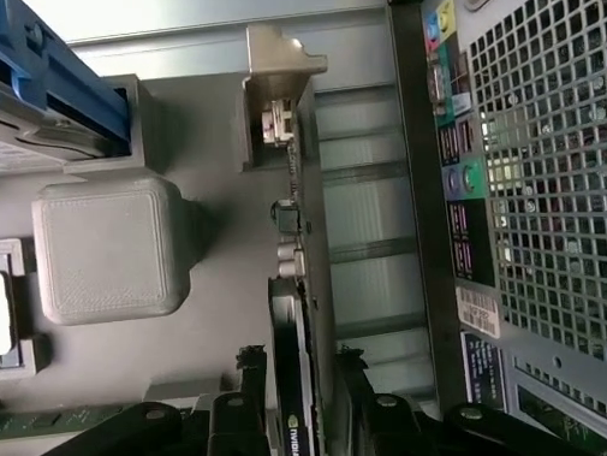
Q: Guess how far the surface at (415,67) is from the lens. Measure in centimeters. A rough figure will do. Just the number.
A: 23
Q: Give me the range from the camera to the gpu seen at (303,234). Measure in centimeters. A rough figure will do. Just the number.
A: 16
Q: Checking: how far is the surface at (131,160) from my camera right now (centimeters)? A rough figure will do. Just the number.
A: 19
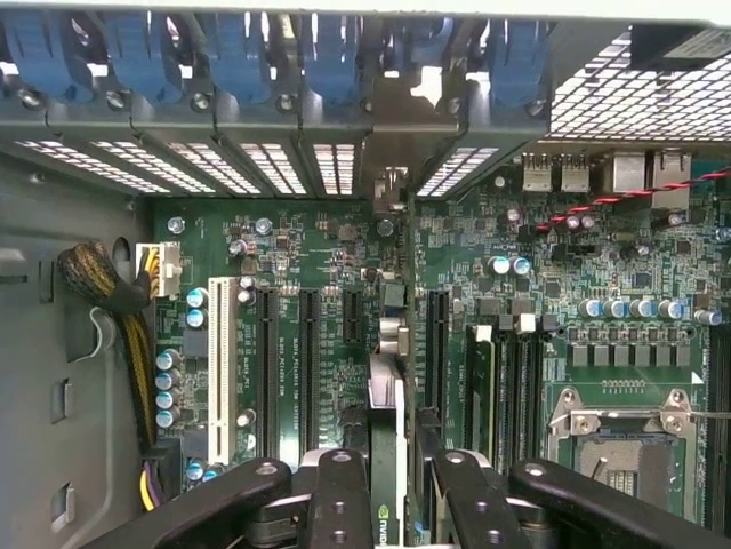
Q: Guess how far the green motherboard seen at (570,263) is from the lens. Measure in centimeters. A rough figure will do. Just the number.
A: 22
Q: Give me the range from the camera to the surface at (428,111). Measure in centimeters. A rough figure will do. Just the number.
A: 11
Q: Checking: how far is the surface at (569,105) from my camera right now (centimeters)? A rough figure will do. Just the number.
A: 15
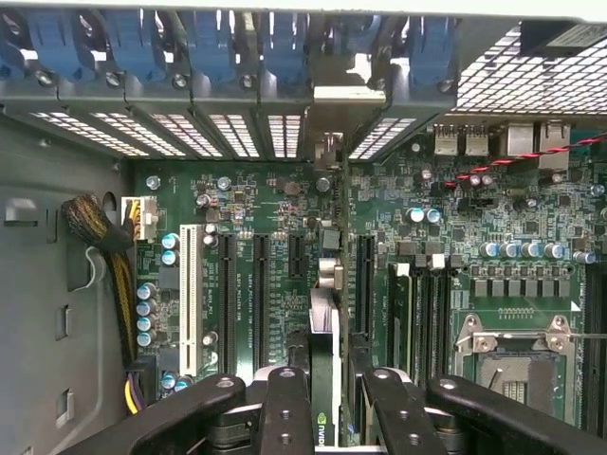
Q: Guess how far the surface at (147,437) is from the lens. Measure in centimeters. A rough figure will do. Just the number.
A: 8
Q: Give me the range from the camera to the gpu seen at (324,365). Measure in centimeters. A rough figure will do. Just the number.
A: 13
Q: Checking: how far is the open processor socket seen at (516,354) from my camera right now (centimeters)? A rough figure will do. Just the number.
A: 23
